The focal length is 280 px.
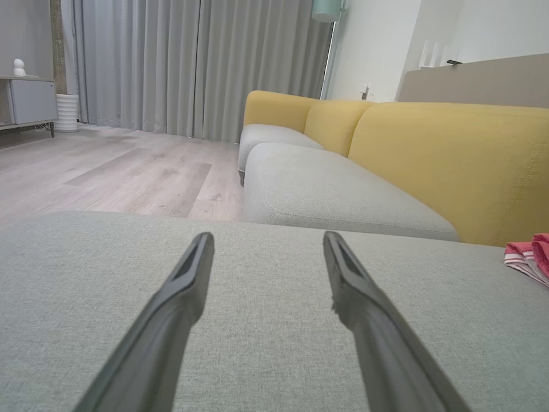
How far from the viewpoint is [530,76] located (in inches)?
38.34

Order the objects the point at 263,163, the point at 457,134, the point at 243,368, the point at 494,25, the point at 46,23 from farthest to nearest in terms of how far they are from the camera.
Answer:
the point at 46,23 → the point at 494,25 → the point at 263,163 → the point at 457,134 → the point at 243,368

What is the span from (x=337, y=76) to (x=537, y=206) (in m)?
2.749

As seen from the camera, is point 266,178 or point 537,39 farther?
point 537,39

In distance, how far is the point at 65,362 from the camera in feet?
0.621

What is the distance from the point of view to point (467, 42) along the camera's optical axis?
1.622 m

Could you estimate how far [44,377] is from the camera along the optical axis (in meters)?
0.177

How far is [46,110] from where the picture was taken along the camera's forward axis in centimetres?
227.9

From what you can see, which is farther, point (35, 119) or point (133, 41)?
point (133, 41)

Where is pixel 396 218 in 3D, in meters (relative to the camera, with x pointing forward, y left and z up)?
(0.717, -0.310, -0.033)

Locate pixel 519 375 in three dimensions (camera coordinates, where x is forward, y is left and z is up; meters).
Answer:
(0.238, -0.220, -0.152)

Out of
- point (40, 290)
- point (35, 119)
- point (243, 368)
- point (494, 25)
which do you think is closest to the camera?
point (243, 368)

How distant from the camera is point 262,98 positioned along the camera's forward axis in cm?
276.9

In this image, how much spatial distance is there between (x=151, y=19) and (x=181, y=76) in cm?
65.6

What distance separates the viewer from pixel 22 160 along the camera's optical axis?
1.725m

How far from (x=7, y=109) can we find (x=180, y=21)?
2060 millimetres

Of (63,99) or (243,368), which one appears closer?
(243,368)

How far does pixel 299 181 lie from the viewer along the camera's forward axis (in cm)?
83.7

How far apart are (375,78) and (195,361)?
2368 millimetres

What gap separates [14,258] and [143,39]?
3.699m

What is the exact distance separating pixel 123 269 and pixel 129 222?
0.467 feet

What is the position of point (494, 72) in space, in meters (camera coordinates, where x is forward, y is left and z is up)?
(1.127, -0.883, 0.534)

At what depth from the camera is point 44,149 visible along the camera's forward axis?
206.4cm
